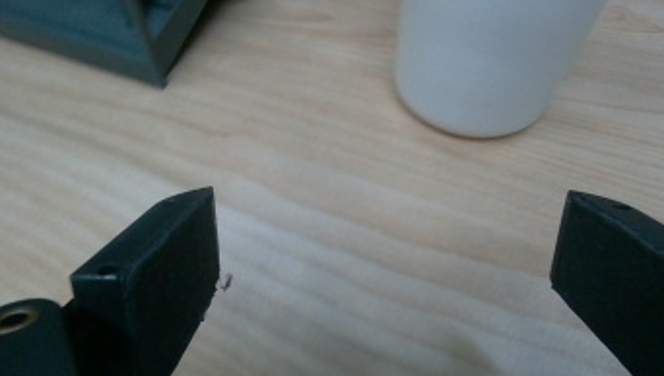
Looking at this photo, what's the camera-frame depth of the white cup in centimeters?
Looking through the camera, the white cup is about 13.1 cm away.
